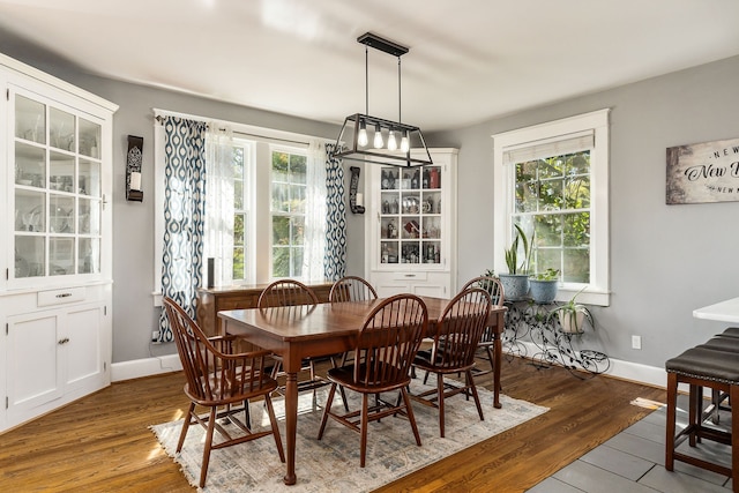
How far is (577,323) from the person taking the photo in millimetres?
4082

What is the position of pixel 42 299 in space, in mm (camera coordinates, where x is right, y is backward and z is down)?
(-2352, -3154, 382)

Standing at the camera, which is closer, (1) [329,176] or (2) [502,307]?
(2) [502,307]

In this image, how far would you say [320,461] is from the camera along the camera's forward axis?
2.47 m

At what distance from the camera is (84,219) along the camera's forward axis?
360 centimetres

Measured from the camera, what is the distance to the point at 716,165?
11.6 ft

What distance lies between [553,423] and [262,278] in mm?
3109

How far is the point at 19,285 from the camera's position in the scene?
3006mm

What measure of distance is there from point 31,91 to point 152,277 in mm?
1781

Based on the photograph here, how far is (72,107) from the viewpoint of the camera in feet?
11.3

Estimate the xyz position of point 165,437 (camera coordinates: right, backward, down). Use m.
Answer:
(-1.29, -2.78, 1.21)

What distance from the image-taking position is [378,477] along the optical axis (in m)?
2.31

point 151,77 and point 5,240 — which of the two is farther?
point 151,77

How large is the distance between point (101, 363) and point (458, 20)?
3.88 m

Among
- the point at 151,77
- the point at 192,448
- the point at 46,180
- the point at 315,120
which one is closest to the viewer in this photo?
the point at 192,448

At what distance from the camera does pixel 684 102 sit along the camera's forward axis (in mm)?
3703

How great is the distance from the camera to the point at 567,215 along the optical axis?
458cm

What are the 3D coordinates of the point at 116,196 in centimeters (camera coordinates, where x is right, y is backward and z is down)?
(-229, -396, -45)

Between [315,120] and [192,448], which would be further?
[315,120]

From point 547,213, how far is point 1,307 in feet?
15.6

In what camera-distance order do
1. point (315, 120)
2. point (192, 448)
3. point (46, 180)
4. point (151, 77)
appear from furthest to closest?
point (315, 120) > point (151, 77) > point (46, 180) > point (192, 448)

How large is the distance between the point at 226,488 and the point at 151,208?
2.85 m

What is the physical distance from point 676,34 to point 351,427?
342 cm
